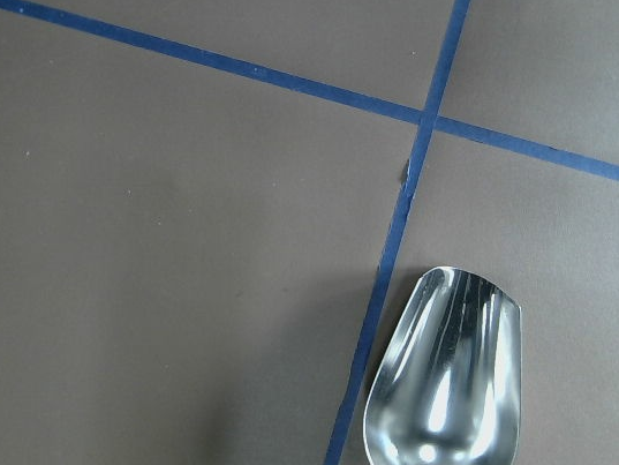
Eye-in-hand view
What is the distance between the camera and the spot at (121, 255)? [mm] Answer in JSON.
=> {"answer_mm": 362}
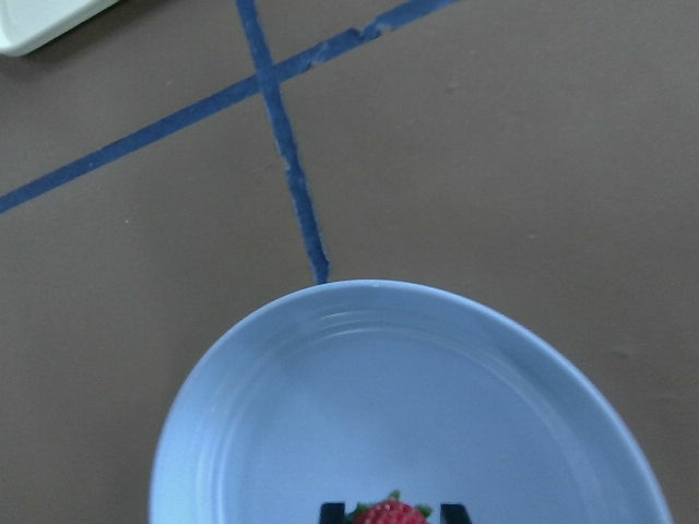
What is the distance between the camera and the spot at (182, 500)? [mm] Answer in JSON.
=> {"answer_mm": 228}
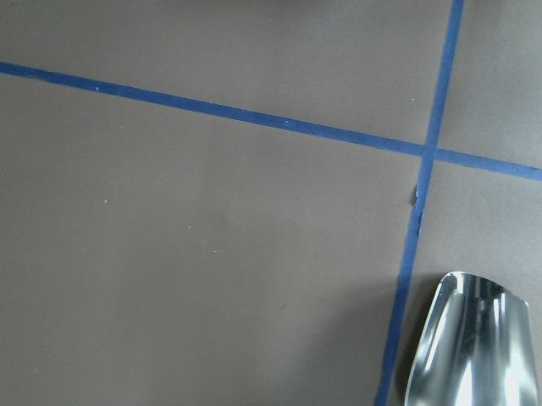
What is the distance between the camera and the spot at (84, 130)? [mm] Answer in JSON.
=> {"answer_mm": 331}
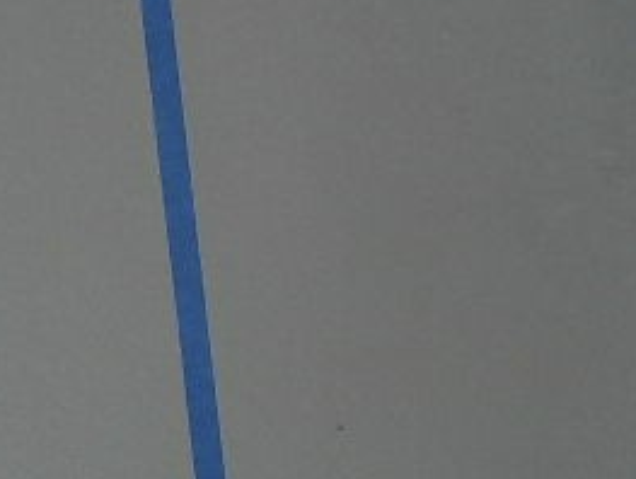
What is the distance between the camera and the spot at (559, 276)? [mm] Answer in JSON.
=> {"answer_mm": 379}
